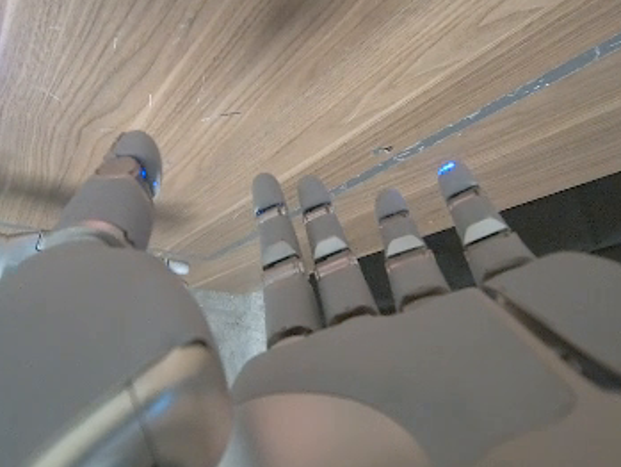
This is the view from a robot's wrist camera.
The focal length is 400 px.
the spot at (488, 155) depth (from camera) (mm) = 462
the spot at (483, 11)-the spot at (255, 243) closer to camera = spot at (483, 11)
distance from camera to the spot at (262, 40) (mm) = 272
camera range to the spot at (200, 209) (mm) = 524
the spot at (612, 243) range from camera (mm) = 519
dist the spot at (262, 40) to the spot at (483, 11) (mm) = 148
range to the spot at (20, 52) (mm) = 253
